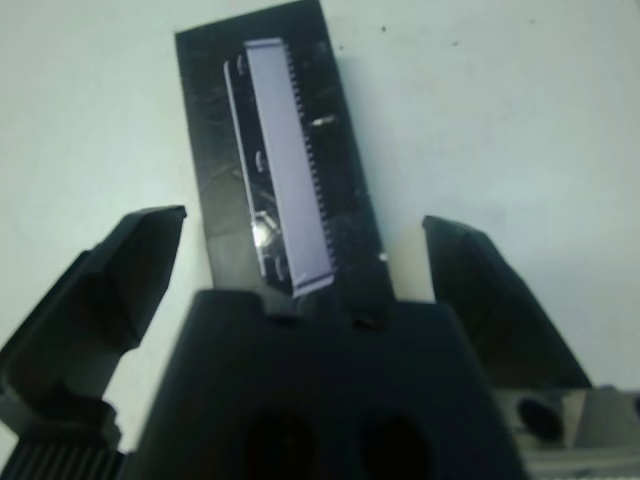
1. How far away does the surface at (x=137, y=170) sit from the point where this was shot?
1: 28.3 cm 2: 13.9 cm
2: 13.9 cm
2. How far away does the surface at (x=103, y=85) sit from the point where this was shot?
1: 25.8 cm 2: 14.6 cm 3: 4.6 cm 4: 8.2 cm
2: 14.6 cm
3. How far away does the surface at (x=452, y=158) sit from the point where this was shot?
1: 12.7 cm 2: 4.1 cm 3: 7.2 cm 4: 2.3 cm
1: 12.7 cm
4. How far away does the surface at (x=434, y=106) sit from the point where this was shot?
1: 6.1 cm 2: 13.0 cm 3: 2.9 cm
2: 13.0 cm
